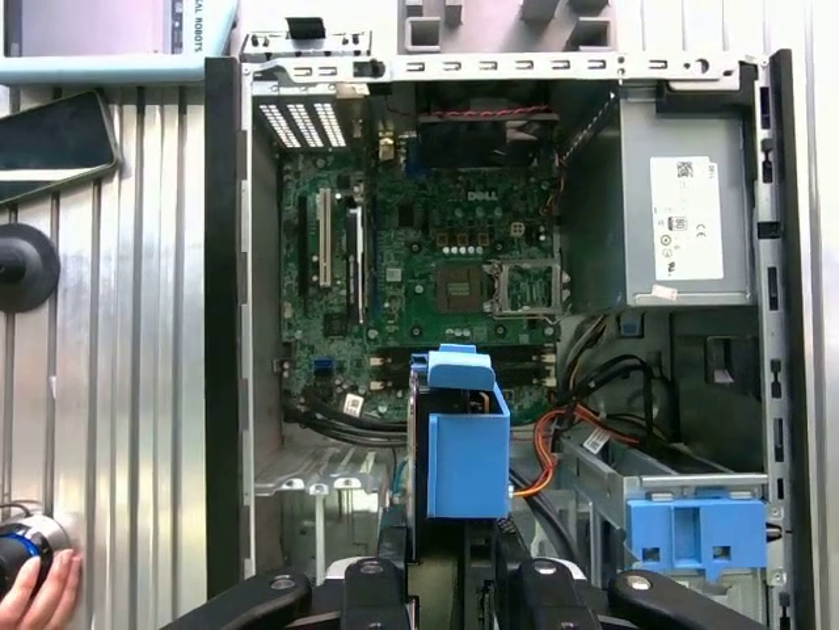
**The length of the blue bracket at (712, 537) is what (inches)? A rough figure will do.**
3

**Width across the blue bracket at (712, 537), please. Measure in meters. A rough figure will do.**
0.04

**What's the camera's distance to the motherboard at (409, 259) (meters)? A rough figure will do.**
0.47

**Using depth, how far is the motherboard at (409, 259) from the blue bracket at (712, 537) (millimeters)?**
306

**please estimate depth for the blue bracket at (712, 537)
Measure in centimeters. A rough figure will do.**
31

